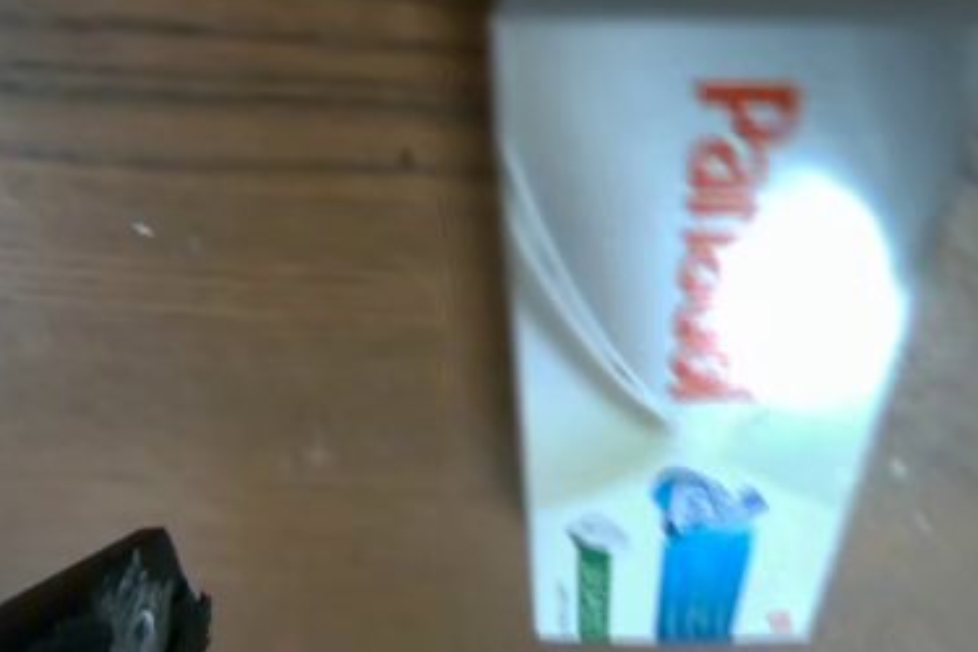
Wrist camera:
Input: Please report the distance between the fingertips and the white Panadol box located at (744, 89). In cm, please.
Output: Around 5.6 centimeters to the white Panadol box located at (744, 89).
